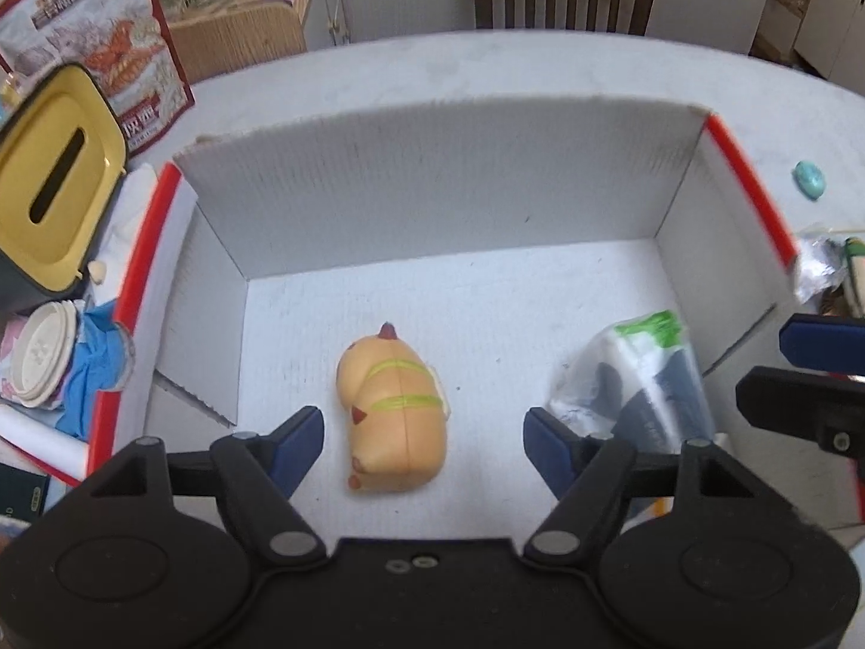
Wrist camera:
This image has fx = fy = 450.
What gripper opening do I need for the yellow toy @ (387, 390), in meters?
0.040 m wide.

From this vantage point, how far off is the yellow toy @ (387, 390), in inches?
Depth: 7.2 in.

